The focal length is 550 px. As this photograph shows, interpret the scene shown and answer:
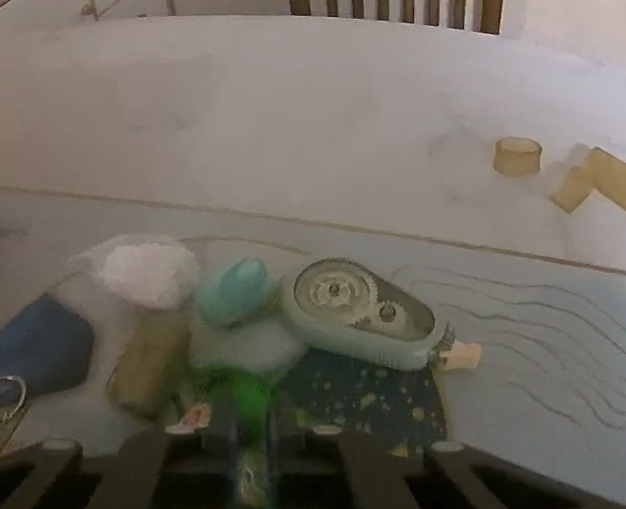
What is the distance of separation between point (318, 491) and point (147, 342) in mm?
170

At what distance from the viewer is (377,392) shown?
0.781 feet

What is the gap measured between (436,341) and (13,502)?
7.79 inches

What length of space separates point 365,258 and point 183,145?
16.9cm

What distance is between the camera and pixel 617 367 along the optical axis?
23.6 cm

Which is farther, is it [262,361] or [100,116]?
[100,116]

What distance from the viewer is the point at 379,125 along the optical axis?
38.4cm

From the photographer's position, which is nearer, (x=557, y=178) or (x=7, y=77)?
(x=557, y=178)

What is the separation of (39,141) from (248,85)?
178mm

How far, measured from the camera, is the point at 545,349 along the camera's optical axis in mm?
248

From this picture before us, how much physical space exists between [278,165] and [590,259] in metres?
0.201

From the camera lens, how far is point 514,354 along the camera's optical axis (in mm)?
247

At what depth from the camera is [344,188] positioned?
0.337 meters

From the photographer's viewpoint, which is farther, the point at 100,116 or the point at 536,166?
the point at 100,116

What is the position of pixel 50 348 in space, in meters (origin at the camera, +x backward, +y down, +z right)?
(-0.263, 0.048, -0.136)

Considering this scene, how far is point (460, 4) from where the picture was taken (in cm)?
100.0

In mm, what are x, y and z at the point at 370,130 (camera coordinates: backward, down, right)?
(-379, -86, 41)

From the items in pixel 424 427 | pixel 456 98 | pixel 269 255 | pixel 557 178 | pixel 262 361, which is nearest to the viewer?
pixel 424 427

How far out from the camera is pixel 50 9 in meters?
0.820

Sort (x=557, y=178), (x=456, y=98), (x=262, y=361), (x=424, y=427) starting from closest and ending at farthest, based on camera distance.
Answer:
(x=424, y=427) < (x=262, y=361) < (x=557, y=178) < (x=456, y=98)

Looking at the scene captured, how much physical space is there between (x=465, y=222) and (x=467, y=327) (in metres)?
0.075

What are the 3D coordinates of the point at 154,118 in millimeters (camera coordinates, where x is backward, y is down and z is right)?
(-413, -107, -122)

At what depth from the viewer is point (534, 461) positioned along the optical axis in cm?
20.9
